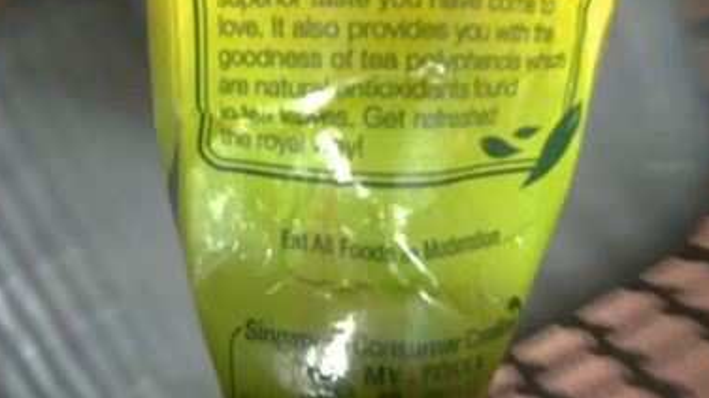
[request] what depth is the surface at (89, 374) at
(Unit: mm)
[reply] 273 mm.
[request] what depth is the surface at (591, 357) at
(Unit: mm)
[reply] 266 mm.
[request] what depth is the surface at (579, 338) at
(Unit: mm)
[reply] 277 mm.
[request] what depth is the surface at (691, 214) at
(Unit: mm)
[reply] 302 mm.
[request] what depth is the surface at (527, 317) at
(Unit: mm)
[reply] 297 mm.
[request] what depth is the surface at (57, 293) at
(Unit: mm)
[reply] 262 mm.
